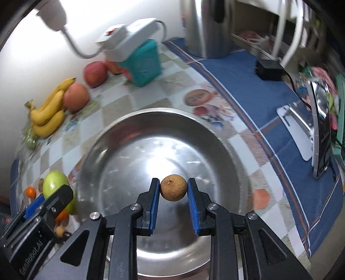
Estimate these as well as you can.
> I need the actual distance from point <221, 185> to the small brown round fruit at <174, 191>, not the on-screen one. In cm, please.
~7.8 cm.
> How far from the camera would you say the small brown round fruit at <174, 191> is, in cm?
~10.7 cm.
> Say which is nearer to the lens: point <60, 132> or point <221, 185>.
Point <221, 185>.
> Depth of point <184, 204> from the viewer, in cm?
~16.1 cm.
> I need to know if point <139, 105> is closer than 10 cm to the camera.
No.
> Please estimate how far point <101, 207> lies from point <139, 105>. In cm, please.
~19.3 cm.
> Judging by depth only, is point <135, 222> nearer to the viewer than point <140, 254>?
Yes.
